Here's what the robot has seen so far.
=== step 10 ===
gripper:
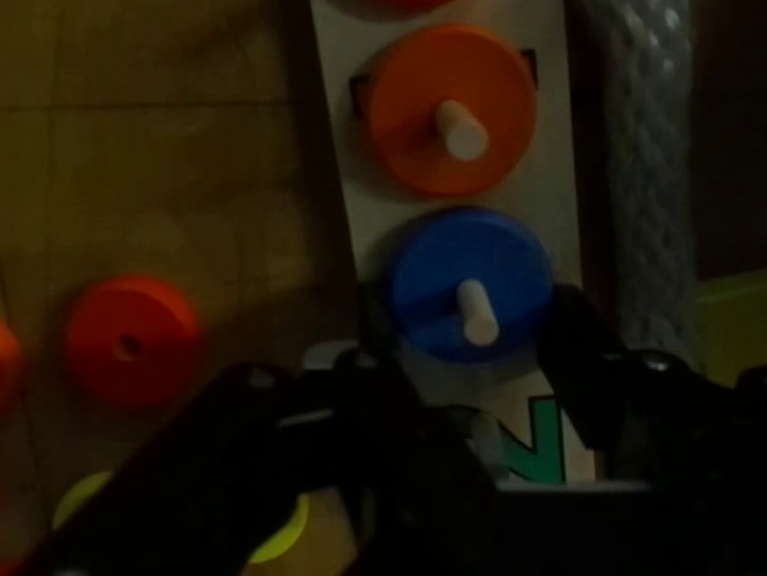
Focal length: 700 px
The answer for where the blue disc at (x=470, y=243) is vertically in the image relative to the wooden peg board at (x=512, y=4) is down.
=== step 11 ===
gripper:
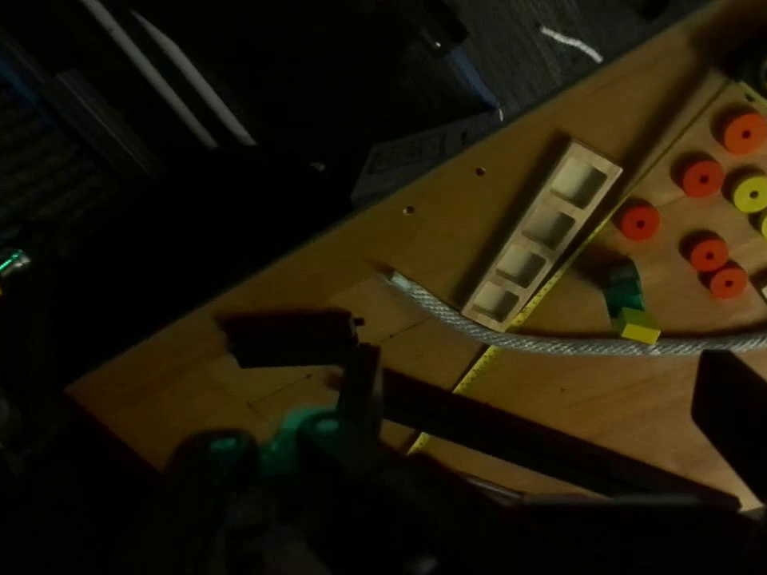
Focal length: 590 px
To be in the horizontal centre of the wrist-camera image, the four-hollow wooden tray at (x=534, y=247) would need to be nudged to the left.
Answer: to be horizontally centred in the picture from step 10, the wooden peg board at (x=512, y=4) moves left.
